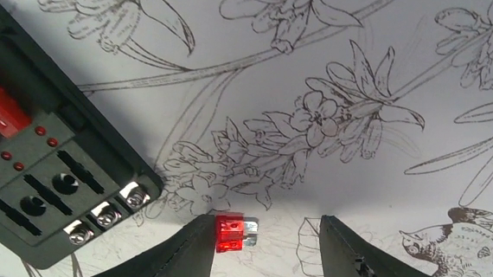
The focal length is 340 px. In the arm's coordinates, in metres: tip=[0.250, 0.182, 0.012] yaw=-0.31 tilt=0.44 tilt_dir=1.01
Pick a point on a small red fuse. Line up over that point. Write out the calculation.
Small red fuse: pixel (11, 119)
Spot straight below the gripper: (258, 215)
Gap right in the picture ≈ -0.071 m
Gap up in the picture ≈ 0.056 m
Picture right, in the arm's axes = (cos(yaw), sin(yaw)) = (cos(-0.31), sin(-0.31)) = (0.952, -0.305)
Picture up, in the arm's axes = (-sin(yaw), cos(yaw)) = (0.305, 0.952)
Move = gap right * picture right + gap up * picture up = -0.071 * (0.952, -0.305) + 0.056 * (0.305, 0.952) = (-0.051, 0.075) m
New position = tip + move = (0.250, 0.182) + (-0.051, 0.075) = (0.199, 0.257) m
Length of the move = sqrt((-0.051)^2 + 0.075^2) = 0.091 m
Already lined up (within 0.02 m)? 0.091 >= 0.02, so no
